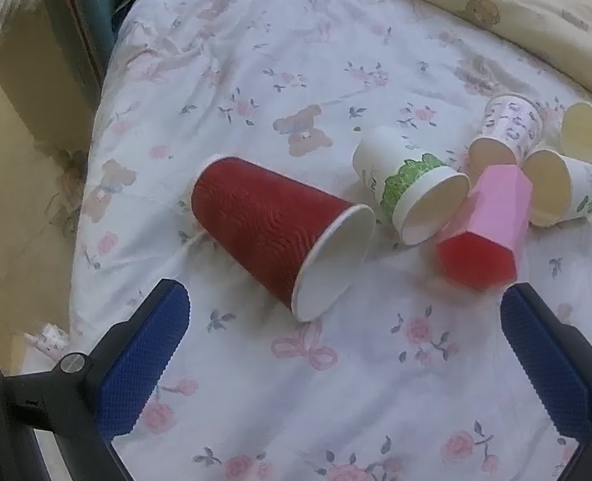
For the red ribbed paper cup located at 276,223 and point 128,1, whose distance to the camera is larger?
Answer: point 128,1
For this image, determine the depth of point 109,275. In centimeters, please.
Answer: 26.6 cm
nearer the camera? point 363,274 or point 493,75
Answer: point 363,274
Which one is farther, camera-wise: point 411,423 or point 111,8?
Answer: point 111,8
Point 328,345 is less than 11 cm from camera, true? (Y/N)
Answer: N
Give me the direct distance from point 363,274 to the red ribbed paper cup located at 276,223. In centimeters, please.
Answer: 9.6 cm
